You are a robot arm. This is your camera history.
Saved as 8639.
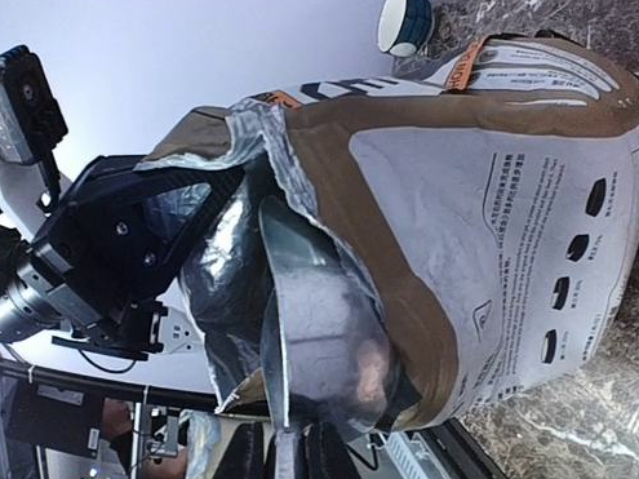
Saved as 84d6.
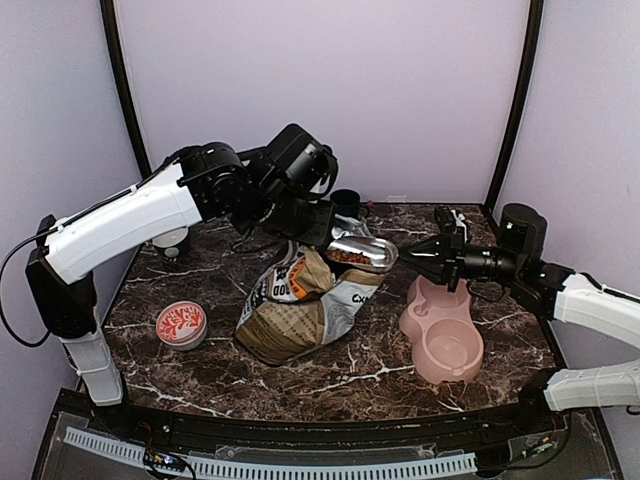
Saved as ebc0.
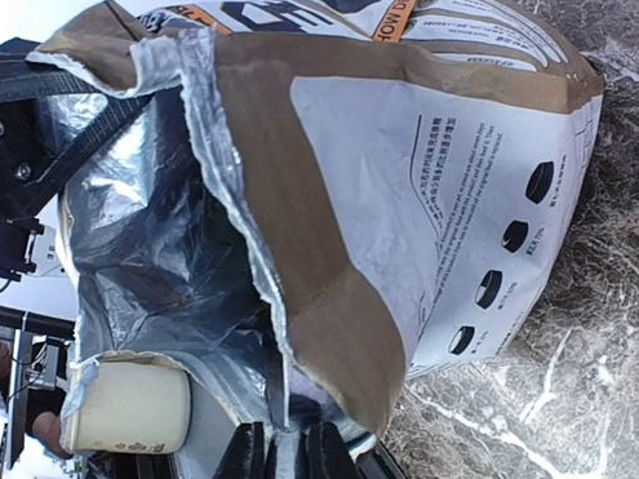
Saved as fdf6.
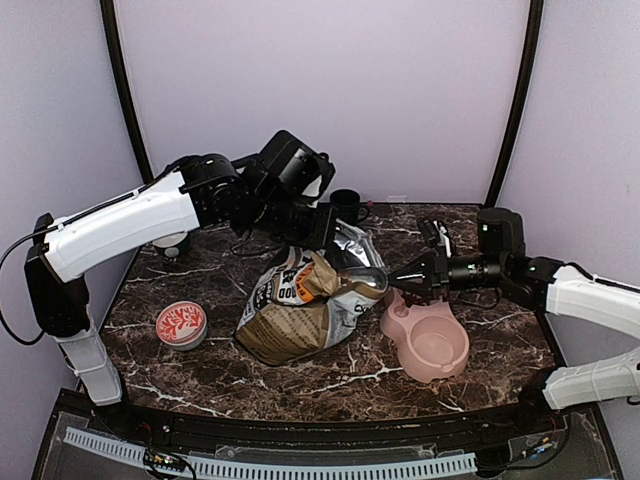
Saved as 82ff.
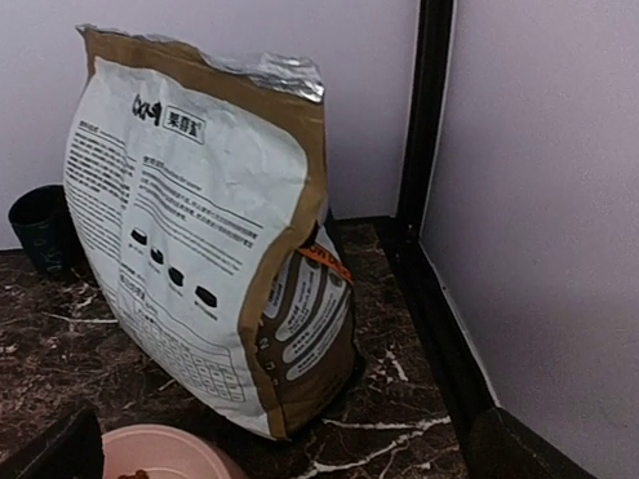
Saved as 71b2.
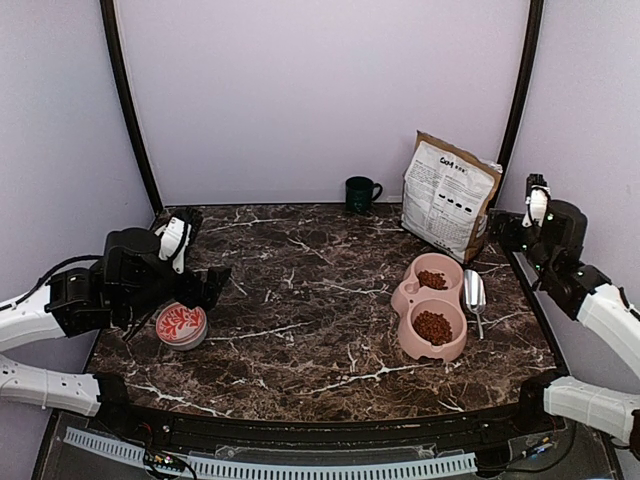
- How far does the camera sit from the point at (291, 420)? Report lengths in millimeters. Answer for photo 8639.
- 92 mm
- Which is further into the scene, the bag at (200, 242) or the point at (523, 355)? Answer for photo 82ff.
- the point at (523, 355)
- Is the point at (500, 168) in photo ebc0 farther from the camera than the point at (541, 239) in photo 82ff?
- no
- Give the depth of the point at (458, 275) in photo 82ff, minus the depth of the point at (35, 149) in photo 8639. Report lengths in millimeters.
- 345 mm
